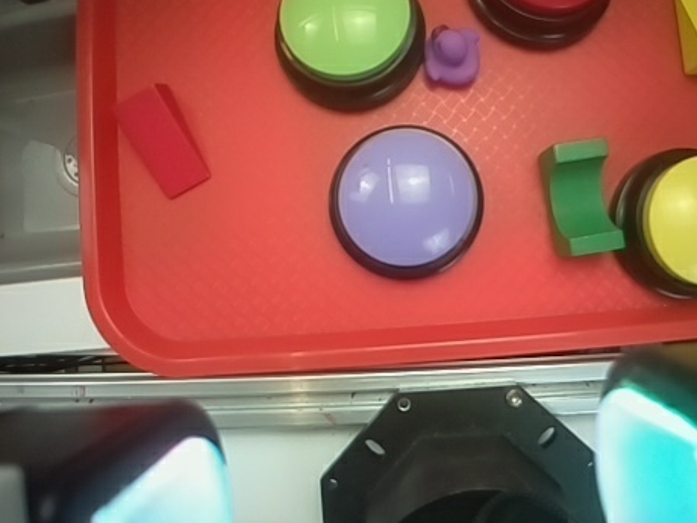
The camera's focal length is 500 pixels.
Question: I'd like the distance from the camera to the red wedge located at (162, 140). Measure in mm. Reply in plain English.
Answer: The distance from the camera to the red wedge located at (162, 140) is 299 mm.

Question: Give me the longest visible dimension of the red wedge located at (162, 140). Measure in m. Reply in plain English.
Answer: The real-world length of the red wedge located at (162, 140) comes to approximately 0.067 m.

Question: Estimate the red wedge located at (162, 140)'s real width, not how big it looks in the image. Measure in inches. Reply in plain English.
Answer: Width-wise, the red wedge located at (162, 140) comes in at 1.4 in.

